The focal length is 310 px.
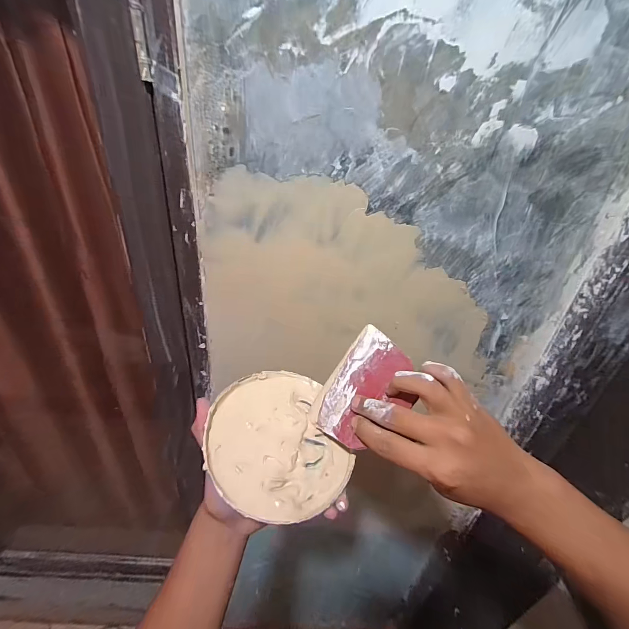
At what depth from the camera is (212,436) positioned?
29.0cm

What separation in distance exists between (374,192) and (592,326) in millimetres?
375

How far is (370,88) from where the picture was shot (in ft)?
1.15

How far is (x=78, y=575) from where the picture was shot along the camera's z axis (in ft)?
3.40

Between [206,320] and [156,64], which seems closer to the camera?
[156,64]

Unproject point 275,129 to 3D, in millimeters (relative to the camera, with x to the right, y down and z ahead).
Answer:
(-48, -226, 372)

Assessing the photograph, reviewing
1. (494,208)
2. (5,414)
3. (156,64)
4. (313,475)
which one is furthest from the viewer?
(5,414)

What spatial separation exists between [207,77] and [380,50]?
0.644 ft

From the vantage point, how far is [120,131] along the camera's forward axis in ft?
1.27

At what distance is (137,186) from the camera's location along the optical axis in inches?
16.45

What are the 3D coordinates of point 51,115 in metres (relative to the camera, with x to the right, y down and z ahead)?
(-0.513, -0.386, 0.595)

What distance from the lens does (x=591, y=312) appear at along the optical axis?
1.464 feet

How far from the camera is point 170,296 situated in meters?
0.50

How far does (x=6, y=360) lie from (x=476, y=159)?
1.25 metres

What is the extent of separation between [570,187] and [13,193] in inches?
37.42

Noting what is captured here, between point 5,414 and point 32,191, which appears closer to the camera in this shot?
point 32,191

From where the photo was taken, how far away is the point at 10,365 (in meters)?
0.89

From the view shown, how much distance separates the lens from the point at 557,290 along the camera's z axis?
470 millimetres

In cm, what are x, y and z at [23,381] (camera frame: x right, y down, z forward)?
(-87.0, 20.1, 91.4)

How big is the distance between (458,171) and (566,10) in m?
0.17

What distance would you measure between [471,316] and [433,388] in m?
0.31

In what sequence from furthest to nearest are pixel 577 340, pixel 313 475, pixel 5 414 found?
pixel 5 414 > pixel 577 340 > pixel 313 475

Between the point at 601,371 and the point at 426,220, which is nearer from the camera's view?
the point at 426,220
